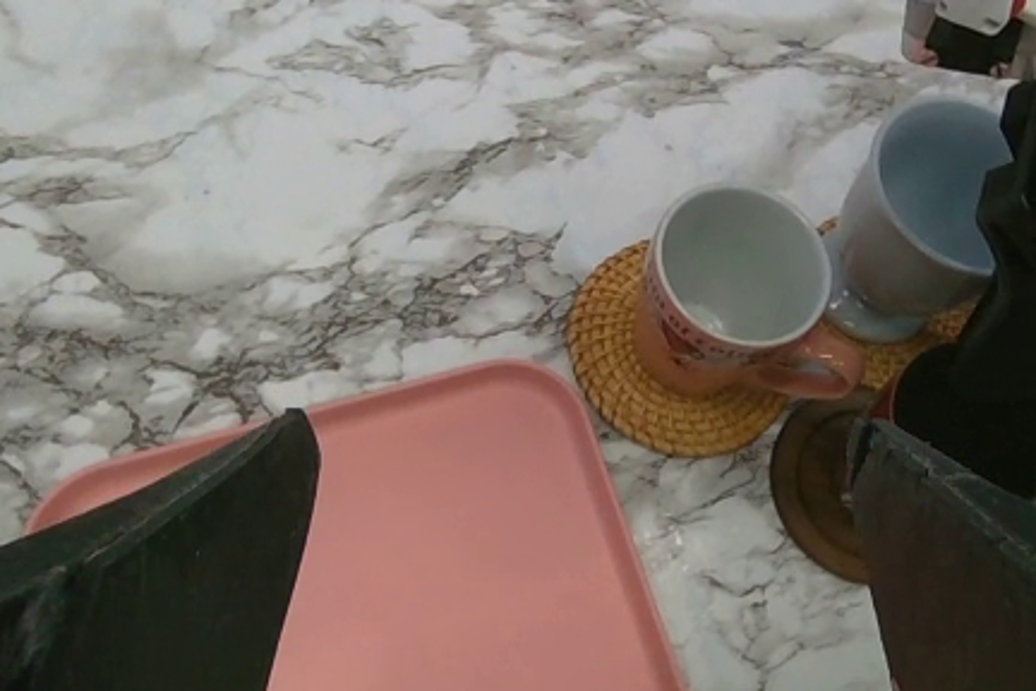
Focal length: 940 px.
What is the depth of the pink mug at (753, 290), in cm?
35.3
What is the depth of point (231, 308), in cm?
40.2
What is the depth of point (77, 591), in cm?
8.5
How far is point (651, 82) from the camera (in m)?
0.495
